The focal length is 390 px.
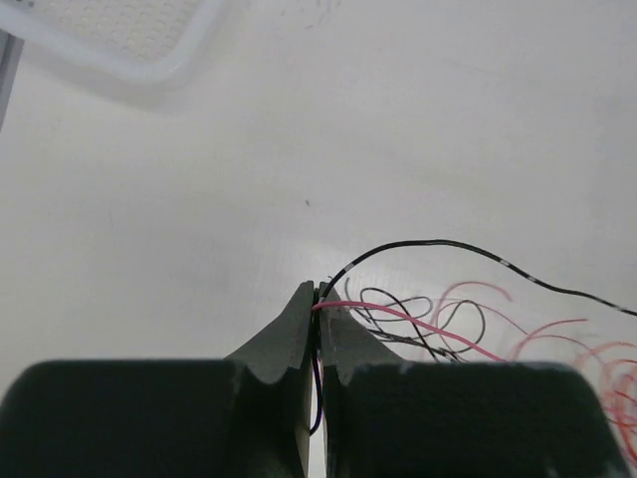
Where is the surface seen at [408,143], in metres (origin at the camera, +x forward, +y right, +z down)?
(0.384, 0.100, -0.104)

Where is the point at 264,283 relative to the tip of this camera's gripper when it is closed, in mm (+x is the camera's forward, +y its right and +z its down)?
(220, -41, 17)

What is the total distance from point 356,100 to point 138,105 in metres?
0.211

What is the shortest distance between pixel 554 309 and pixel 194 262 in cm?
36.2

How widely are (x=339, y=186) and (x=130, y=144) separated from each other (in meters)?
0.202

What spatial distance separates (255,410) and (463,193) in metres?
0.384

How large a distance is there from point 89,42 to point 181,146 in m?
0.130

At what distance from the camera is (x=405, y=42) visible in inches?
15.31

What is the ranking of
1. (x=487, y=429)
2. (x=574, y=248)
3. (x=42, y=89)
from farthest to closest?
(x=574, y=248)
(x=42, y=89)
(x=487, y=429)

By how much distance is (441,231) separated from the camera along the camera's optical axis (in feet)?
1.252

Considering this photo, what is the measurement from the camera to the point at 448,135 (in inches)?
15.24

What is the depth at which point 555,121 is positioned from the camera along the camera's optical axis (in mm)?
395

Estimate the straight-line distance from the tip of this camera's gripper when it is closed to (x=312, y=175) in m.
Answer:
0.243

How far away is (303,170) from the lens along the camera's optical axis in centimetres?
37.6

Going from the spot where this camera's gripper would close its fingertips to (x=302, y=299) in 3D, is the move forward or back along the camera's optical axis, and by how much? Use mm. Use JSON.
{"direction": "back", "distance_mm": 26}

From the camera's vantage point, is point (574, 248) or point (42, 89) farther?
point (574, 248)

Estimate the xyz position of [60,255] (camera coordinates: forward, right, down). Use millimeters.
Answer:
(360, -230, 7)

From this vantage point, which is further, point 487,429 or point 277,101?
point 277,101

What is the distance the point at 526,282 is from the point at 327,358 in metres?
0.373

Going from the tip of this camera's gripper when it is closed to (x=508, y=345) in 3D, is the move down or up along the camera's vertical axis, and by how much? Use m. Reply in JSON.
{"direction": "down", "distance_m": 0.080}

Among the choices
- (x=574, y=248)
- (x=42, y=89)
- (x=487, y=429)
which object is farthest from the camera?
(x=574, y=248)

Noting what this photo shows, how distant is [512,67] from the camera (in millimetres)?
394

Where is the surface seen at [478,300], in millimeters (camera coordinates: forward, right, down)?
(380, 169, 52)

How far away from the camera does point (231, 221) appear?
0.370 meters

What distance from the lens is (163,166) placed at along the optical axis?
369 mm

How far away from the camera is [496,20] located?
0.396 metres
